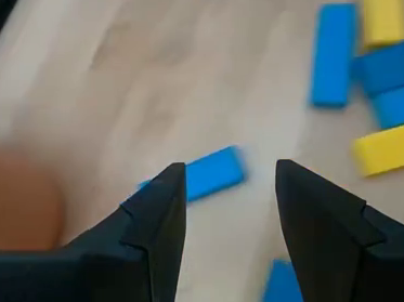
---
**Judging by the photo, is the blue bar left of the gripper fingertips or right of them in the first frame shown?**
Right.

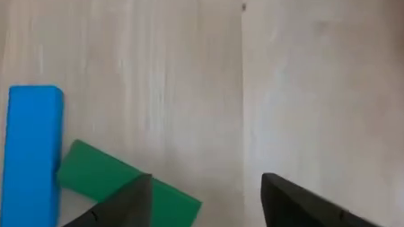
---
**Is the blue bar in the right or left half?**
Left.

